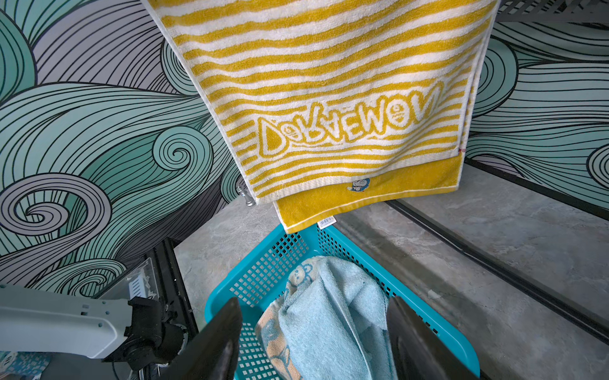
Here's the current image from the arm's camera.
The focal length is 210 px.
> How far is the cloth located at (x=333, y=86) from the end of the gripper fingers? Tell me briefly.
Approximately 23.0 cm.
